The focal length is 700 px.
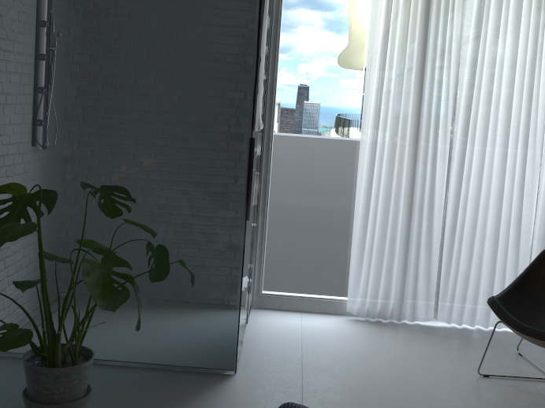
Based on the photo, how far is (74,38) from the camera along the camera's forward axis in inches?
140

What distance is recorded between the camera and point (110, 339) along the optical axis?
378 centimetres

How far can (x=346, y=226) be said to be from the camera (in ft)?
16.1

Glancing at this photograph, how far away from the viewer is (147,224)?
3.68 metres

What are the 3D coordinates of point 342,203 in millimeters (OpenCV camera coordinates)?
(493, -4, 4893)

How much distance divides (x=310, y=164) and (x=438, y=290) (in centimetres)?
124

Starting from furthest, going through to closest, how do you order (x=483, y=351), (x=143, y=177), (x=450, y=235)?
(x=450, y=235)
(x=483, y=351)
(x=143, y=177)

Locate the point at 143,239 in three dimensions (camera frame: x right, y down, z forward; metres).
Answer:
(-0.68, 0.18, 3.70)

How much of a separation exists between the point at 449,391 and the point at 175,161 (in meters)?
1.90

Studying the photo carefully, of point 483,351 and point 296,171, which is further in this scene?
point 296,171

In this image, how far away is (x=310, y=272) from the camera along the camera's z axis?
4.98 metres

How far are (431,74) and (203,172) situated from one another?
1862 millimetres

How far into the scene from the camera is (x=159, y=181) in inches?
144

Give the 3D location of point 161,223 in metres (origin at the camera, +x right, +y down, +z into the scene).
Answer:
(-0.59, 0.10, 3.68)

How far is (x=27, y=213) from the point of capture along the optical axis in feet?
10.4

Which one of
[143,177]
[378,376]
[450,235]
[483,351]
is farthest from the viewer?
[450,235]

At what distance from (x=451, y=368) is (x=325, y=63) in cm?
214

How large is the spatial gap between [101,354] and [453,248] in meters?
2.40

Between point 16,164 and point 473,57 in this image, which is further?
point 473,57

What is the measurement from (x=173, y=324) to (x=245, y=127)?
1123 millimetres

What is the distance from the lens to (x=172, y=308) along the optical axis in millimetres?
3746

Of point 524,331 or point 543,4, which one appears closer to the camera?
point 524,331

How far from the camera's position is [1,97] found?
3613 millimetres
